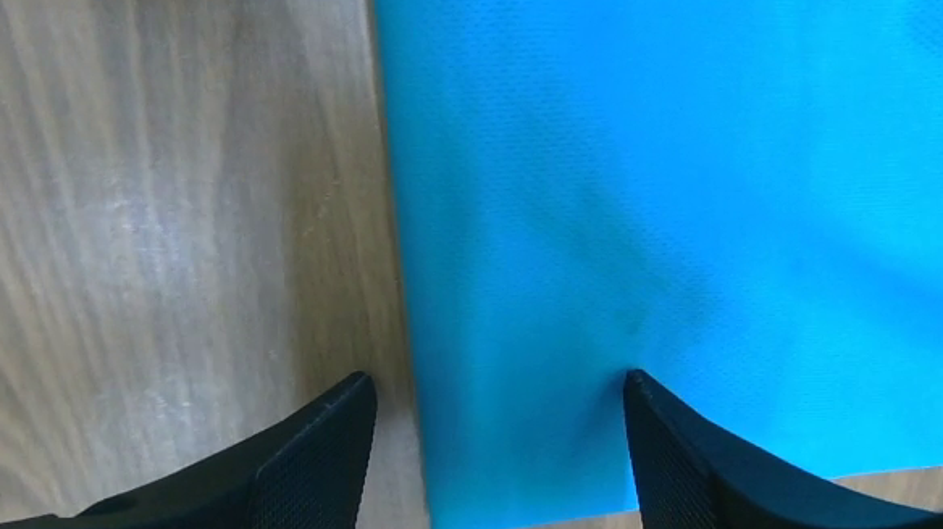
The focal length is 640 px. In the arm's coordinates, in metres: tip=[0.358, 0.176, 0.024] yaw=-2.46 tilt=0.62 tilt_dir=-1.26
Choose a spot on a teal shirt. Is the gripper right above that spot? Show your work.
Teal shirt: pixel (695, 121)
Going straight down, the gripper lands at: (493, 381)
Error right in the picture ~ 0.045 m
Error up in the picture ~ 0.059 m
Picture right, in the arm's axes = (cos(yaw), sin(yaw)) = (cos(-2.46), sin(-2.46)) = (-0.777, -0.630)
Picture up, in the arm's axes = (-sin(yaw), cos(yaw)) = (0.630, -0.777)
Move = error right * picture right + error up * picture up = 0.045 * (-0.777, -0.630) + 0.059 * (0.630, -0.777) = (0.002, -0.074) m
Goal = tip + move = (0.358, 0.176) + (0.002, -0.074) = (0.360, 0.102) m
Length of the move = sqrt(0.002**2 + (-0.074)**2) = 0.074 m
Lined up (within 0.02 m)? 0.074 >= 0.02, so no
